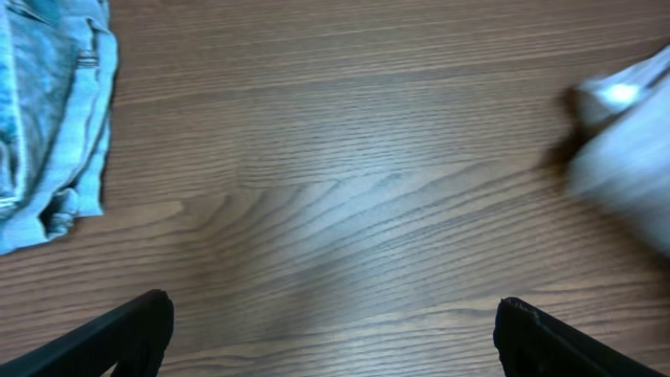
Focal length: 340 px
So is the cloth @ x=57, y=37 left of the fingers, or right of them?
My answer: left.

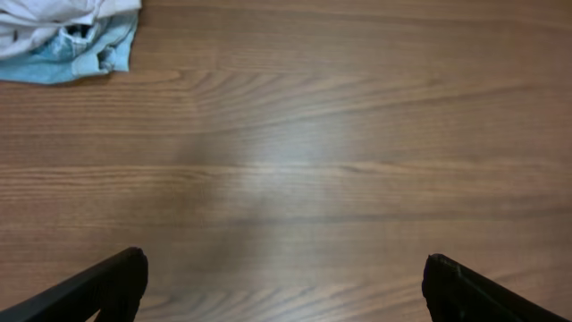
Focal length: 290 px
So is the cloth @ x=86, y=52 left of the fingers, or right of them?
My answer: left.

